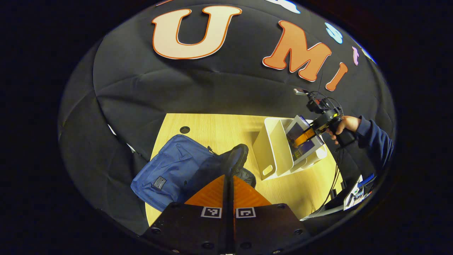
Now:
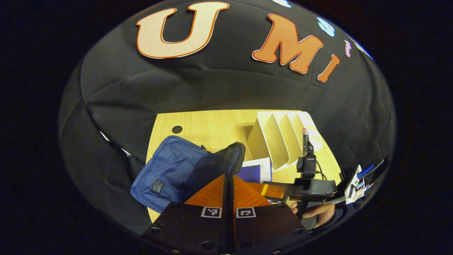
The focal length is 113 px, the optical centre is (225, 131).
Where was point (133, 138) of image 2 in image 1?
[140, 135]
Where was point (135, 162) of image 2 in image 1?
[139, 159]
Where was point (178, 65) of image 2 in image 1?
[191, 67]
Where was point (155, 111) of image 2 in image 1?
[164, 110]
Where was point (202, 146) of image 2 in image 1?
[208, 147]
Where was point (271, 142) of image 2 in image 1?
[276, 148]
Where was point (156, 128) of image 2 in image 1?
[164, 127]
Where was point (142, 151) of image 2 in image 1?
[148, 149]
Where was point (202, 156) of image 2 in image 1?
[208, 157]
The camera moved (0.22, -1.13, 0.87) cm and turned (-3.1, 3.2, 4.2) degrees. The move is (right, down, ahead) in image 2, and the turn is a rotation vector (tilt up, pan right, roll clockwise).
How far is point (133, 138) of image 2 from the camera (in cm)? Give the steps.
Match in image 1: (140, 135)
Lens distortion: too large to triangulate
Depth ≈ 58.7 cm
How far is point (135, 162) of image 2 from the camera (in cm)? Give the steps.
Match in image 1: (139, 159)
Lens distortion: too large to triangulate
Depth ≈ 63.6 cm
